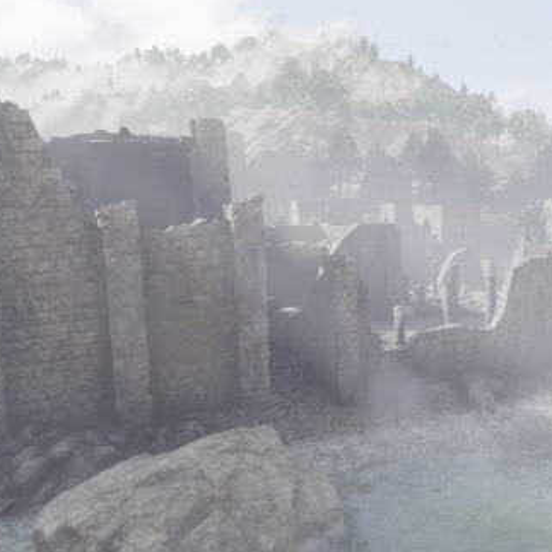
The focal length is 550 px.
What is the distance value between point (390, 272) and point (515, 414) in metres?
14.7

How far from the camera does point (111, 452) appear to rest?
20.3 m

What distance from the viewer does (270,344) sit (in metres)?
33.0

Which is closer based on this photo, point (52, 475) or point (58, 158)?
point (52, 475)

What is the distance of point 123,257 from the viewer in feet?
71.8

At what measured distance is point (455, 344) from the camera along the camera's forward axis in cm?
2905

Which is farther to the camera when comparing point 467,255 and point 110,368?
point 467,255

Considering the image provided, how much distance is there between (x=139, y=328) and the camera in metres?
22.2

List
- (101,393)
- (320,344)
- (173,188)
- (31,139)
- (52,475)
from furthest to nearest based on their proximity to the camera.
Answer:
(173,188) > (320,344) > (101,393) > (31,139) > (52,475)

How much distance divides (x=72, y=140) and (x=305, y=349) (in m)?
16.2

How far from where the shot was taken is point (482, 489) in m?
19.6

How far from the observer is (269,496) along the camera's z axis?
1612cm

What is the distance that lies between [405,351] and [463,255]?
2969 centimetres

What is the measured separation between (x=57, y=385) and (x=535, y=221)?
64729mm

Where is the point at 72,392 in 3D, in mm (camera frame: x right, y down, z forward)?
(-7655, 4563, 21954)

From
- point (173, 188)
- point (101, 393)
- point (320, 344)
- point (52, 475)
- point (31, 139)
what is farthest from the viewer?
point (173, 188)

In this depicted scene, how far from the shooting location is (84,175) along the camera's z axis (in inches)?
1188

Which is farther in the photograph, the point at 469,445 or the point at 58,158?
the point at 58,158

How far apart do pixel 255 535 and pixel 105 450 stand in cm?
762

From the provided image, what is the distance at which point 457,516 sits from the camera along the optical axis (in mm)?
17848

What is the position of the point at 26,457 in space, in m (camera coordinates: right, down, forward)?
(-8.41, 6.30, 19.66)

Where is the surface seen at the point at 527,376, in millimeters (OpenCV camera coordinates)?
(15039, 6062, 30675)

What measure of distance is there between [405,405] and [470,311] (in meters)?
14.9
